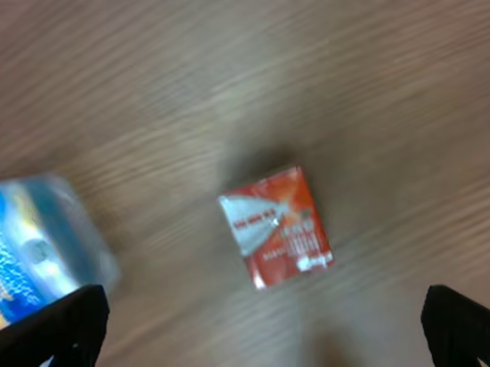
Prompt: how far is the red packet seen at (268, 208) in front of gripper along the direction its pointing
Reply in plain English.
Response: Along where the gripper points, the separation between its tips and the red packet seen at (268, 208) is 16.3 cm.

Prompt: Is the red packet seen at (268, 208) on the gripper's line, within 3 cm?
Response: Nope.

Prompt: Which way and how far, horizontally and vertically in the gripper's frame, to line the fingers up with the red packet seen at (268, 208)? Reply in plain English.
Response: The alignment correction needed for the red packet seen at (268, 208) in the gripper's frame is 0.6 cm right and 5.9 cm down.

